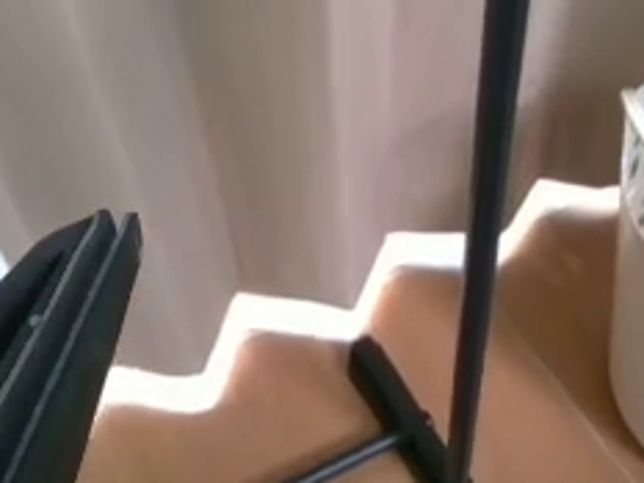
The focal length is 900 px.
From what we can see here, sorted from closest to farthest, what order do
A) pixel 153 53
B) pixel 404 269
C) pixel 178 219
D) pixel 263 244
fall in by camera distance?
1. pixel 153 53
2. pixel 178 219
3. pixel 263 244
4. pixel 404 269

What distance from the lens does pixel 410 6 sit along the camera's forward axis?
2.790ft

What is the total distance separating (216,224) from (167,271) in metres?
0.09

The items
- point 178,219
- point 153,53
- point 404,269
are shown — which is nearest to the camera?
point 153,53

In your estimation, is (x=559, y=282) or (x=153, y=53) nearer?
(x=153, y=53)

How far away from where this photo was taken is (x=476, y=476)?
91.5cm

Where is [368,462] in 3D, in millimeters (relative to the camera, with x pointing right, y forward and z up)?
(50, 936, -230)

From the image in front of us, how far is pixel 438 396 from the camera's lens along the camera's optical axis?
38.82 inches

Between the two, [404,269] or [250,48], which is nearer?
[250,48]

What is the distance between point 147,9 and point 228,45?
85 mm

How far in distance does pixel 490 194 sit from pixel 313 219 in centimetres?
38.5

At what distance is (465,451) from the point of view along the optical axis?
79.2 cm

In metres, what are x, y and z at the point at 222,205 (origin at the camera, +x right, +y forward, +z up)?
(-0.095, 0.904, 0.035)

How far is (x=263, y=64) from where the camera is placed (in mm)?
756

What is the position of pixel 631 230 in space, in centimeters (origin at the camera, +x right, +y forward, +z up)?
(25.8, 73.8, 0.9)

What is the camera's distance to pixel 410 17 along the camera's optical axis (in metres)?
0.86

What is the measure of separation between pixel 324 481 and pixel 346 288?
0.21 m

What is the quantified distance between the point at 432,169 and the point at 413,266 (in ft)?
0.51

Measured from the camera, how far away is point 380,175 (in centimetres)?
96.9

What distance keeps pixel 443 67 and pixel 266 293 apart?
32.0cm

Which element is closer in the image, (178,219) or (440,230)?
(178,219)

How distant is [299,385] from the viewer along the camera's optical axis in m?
1.01

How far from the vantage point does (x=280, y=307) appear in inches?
41.07
